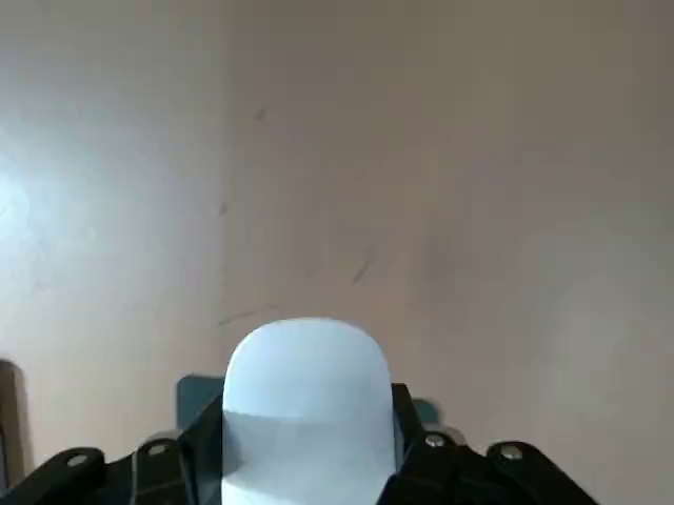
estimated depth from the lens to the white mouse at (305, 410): 122 mm
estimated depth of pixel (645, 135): 198 mm
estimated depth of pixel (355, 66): 204 mm
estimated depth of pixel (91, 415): 260 mm
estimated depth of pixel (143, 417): 257 mm
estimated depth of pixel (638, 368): 220 mm
